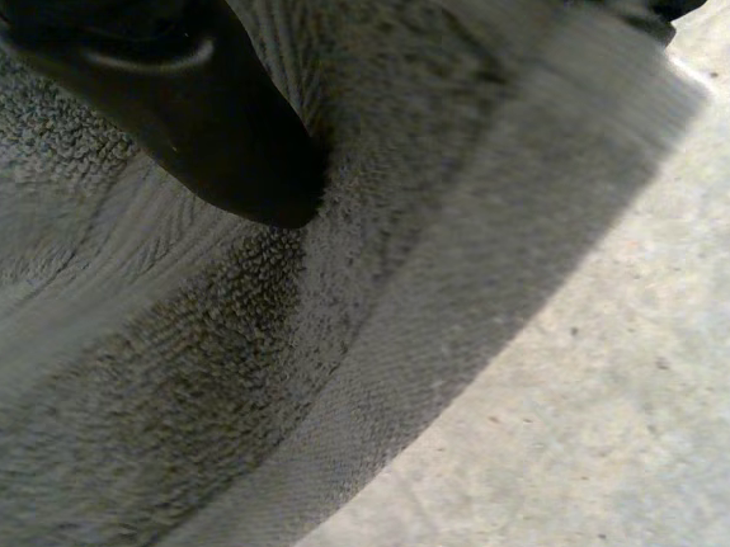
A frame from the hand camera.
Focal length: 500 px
1. Tell me how far into the scene pixel (x=728, y=404) sits, measured from the camera. Use a full sentence.
From the lens, pixel (x=728, y=404) is about 61.3 centimetres away.
2. Work out how far pixel (x=528, y=494) is from pixel (x=682, y=522). Use a full sentence.
The distance from pixel (x=528, y=494) to pixel (x=682, y=522) is 17.9 centimetres.
3. Estimate how far from the lens pixel (x=729, y=315) is. Use a full sentence.
Pixel (x=729, y=315) appears at a camera distance of 62.9 centimetres.
4. distance from camera to pixel (x=505, y=513)? Use a full sentence.
The camera is separated from pixel (x=505, y=513) by 62.8 centimetres.
